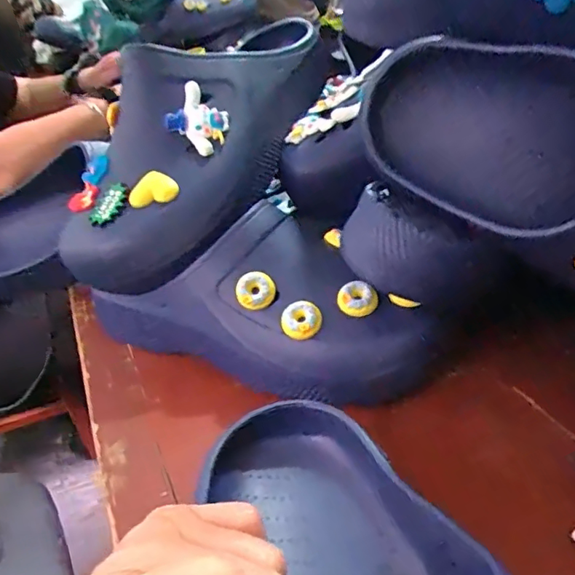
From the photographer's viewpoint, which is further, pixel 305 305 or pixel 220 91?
pixel 220 91

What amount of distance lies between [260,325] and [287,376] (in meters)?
0.036

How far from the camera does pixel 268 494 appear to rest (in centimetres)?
25.7

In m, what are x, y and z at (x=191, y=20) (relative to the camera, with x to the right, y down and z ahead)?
(-0.235, -0.649, 1.280)

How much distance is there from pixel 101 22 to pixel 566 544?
4.880ft

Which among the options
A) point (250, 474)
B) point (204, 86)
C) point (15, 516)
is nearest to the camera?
point (250, 474)

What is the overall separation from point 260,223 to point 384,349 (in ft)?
0.375

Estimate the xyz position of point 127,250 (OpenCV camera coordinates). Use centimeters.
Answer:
(-10.7, -2.5, 34.9)

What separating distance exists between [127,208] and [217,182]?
0.208 ft

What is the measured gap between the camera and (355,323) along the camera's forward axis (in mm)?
331

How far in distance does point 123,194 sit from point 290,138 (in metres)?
0.137

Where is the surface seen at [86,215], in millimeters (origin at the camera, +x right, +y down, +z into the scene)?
(-137, -49, 357)

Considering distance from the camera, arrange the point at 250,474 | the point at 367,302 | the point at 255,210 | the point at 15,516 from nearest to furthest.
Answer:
the point at 250,474, the point at 367,302, the point at 255,210, the point at 15,516

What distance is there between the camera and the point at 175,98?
1.248ft

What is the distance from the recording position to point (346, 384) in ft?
1.063

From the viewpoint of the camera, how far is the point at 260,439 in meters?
0.269

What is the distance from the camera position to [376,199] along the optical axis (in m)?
0.306

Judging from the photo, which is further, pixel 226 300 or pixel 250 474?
pixel 226 300

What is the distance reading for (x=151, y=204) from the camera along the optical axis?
0.351m

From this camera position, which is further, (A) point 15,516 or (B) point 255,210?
(A) point 15,516

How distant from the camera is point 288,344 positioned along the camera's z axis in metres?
0.330

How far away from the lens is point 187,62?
1.256 ft
